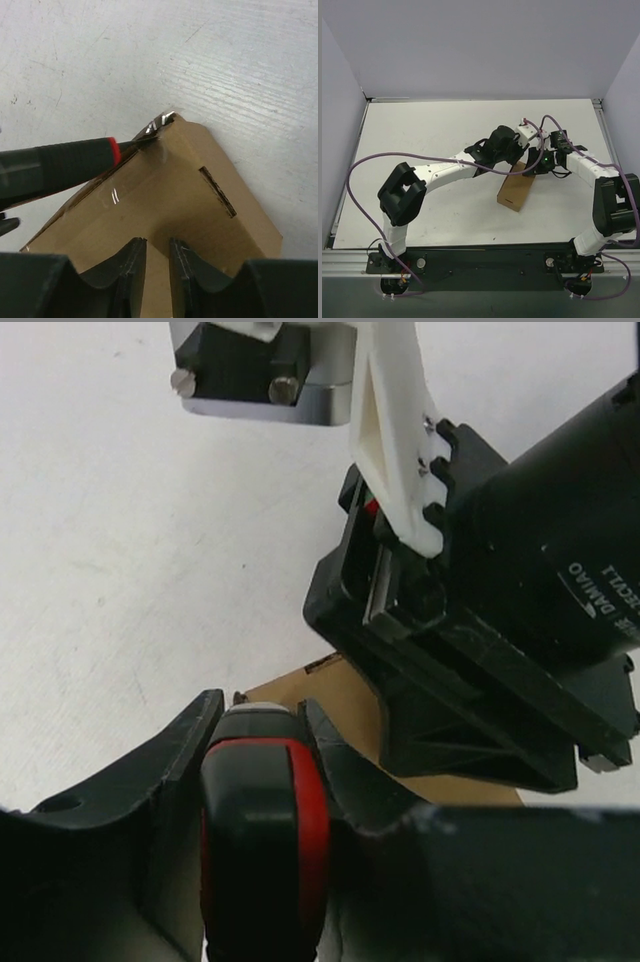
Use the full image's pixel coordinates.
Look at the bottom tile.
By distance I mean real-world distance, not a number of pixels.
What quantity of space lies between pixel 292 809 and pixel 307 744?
3.1 cm

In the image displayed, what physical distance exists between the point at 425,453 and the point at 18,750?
10.52 inches

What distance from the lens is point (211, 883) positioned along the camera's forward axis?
0.243ft

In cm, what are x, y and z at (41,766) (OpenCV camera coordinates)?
(-15.6, 7.0, 27.9)

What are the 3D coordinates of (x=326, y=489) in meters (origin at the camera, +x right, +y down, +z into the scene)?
(0.003, -0.090, 0.312)

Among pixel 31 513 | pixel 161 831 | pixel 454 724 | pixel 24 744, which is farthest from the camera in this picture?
pixel 31 513

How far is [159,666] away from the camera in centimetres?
29.1

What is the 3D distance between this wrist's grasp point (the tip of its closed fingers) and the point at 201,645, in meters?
0.154

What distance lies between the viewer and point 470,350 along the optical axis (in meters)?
0.329

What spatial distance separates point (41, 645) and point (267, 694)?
14.8 centimetres

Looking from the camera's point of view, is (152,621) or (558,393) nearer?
(152,621)

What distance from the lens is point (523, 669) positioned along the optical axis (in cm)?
14.6

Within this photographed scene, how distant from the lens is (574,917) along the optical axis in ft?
0.099

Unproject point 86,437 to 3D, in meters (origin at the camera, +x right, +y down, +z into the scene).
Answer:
(-0.146, -0.129, 0.319)

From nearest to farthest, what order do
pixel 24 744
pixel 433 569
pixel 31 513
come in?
pixel 433 569
pixel 24 744
pixel 31 513

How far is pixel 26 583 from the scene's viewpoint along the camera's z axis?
300 mm

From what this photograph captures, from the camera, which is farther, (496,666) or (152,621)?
(152,621)

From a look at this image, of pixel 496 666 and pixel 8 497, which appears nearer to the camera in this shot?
pixel 496 666

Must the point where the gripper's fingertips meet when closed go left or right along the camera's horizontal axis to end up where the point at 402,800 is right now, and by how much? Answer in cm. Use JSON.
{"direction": "right", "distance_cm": 3.0}

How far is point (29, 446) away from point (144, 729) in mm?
196

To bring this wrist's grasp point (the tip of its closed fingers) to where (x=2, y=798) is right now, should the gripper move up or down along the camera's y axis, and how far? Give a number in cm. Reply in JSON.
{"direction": "down", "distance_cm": 6.8}

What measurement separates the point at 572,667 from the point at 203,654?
19.6cm

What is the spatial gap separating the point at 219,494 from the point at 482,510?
0.673 feet

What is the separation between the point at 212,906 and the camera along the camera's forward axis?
0.074m

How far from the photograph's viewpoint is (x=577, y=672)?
0.495 feet

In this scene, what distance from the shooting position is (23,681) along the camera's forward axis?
0.947 ft

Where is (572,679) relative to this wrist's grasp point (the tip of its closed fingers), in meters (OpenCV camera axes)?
(0.087, -0.008, 0.001)
